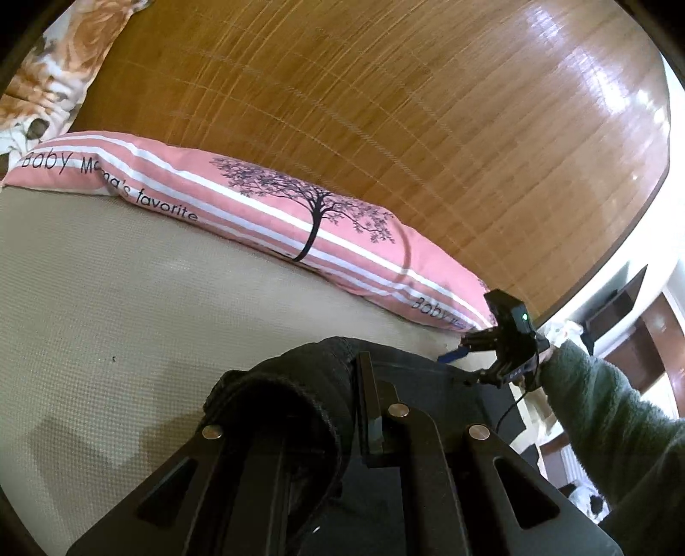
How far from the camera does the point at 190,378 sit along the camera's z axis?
0.16 metres

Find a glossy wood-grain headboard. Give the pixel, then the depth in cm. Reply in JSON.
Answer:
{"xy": [385, 106], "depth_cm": 33.4}

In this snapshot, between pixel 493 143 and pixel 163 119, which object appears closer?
pixel 163 119

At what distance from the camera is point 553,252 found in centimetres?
64.2

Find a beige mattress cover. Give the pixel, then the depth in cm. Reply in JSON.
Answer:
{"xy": [128, 291], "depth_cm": 15.7}

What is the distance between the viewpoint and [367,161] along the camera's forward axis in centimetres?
40.6

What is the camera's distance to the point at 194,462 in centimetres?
5.2

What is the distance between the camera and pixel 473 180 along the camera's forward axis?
0.45 metres

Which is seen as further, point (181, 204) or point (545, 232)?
point (545, 232)

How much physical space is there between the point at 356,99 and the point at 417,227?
291 millimetres

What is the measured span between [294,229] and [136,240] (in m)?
0.16

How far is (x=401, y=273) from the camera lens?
34.7 cm

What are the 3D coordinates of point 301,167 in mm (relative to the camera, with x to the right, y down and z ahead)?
(-71, -198, 395)

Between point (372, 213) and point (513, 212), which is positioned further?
point (513, 212)

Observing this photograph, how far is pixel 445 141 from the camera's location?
0.39 metres

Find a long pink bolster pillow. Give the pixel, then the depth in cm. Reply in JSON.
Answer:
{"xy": [239, 200], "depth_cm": 23.2}

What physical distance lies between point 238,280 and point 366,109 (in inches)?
12.35

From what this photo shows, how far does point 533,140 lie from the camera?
37.6 cm

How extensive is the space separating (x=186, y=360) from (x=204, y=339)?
2.5 cm

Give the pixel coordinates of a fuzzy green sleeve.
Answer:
(599, 406)

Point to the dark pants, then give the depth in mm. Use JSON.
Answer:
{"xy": [282, 397], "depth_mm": 78}

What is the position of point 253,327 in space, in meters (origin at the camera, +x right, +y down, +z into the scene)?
(-0.082, 0.035, 0.224)
